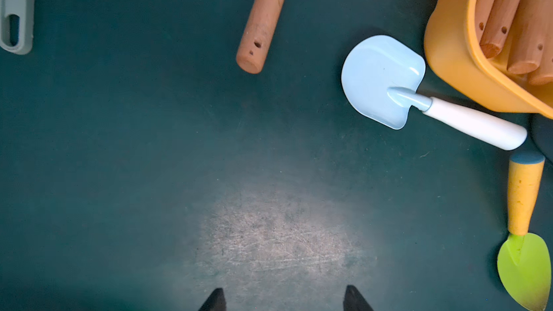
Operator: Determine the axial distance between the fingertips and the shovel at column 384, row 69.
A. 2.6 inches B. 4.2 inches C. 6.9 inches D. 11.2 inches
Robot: C.
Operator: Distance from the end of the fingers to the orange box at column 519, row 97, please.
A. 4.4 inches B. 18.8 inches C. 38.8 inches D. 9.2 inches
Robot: D.
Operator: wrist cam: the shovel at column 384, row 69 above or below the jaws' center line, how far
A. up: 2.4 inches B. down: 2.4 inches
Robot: A.
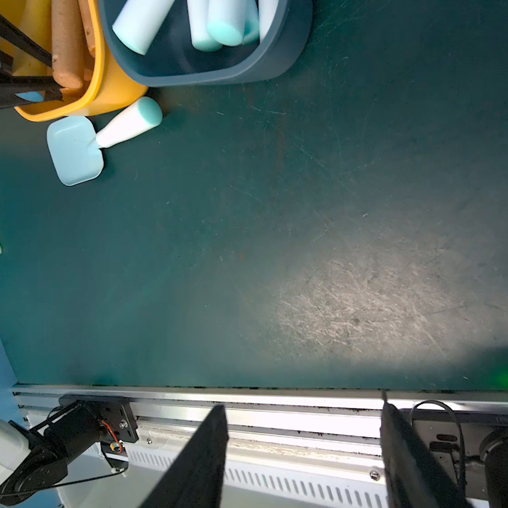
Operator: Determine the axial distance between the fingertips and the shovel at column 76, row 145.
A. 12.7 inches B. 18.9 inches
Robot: A.
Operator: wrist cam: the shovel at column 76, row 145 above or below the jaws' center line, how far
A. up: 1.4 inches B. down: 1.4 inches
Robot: A.
